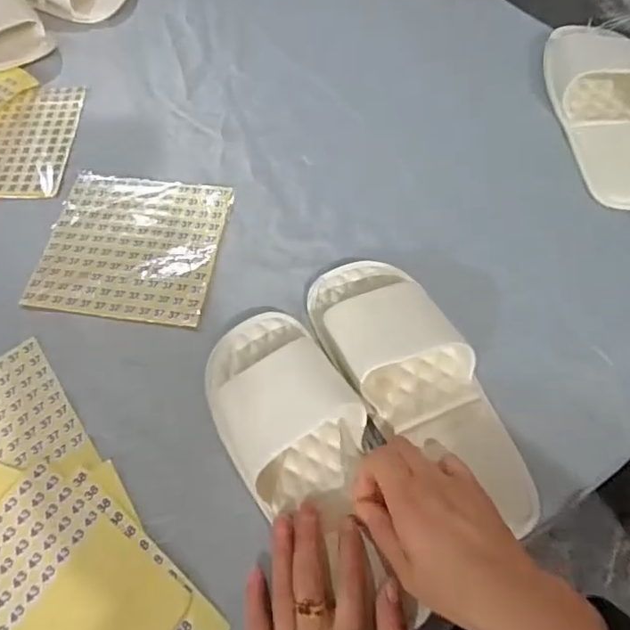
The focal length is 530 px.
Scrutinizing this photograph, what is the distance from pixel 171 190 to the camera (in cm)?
53.2

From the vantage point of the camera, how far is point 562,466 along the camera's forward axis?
43.2cm

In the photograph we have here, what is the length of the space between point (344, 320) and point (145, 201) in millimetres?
247

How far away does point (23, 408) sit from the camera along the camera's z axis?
43.2 cm

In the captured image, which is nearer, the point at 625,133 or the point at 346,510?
the point at 346,510

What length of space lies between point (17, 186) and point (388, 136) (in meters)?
0.400

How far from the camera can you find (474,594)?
31.5 centimetres

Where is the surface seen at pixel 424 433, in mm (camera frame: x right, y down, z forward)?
(80, 85, 416)

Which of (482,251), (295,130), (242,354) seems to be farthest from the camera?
(295,130)

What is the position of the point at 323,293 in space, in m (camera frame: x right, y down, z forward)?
(0.006, -0.021, 0.465)

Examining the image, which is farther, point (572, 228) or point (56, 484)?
point (572, 228)

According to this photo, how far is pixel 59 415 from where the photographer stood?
430 millimetres

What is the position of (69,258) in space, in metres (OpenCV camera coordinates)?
(-0.236, -0.055, 0.490)

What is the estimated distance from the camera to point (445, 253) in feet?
1.636

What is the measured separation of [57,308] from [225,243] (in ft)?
0.538

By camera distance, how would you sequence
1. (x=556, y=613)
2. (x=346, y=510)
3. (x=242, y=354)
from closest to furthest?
(x=556, y=613), (x=346, y=510), (x=242, y=354)

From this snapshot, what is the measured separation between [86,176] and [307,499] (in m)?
0.393

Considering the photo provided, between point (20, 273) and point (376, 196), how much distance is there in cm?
35.3

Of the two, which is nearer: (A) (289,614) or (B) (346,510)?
(A) (289,614)

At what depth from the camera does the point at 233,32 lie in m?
0.647

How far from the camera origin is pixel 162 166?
1.815 ft

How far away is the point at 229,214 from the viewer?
1.698 feet

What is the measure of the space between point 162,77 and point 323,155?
0.794ft
